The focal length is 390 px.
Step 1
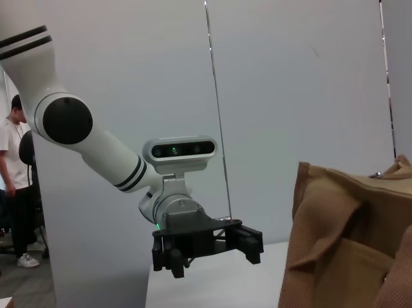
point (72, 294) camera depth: 0.84 m
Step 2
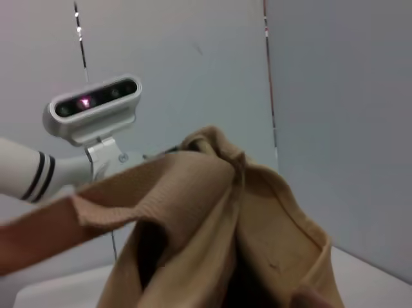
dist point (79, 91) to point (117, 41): 0.46 m
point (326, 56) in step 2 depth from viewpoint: 0.71 m
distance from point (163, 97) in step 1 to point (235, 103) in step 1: 0.16 m
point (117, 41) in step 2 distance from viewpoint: 0.77 m
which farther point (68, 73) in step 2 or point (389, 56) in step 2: Point (68, 73) in step 2
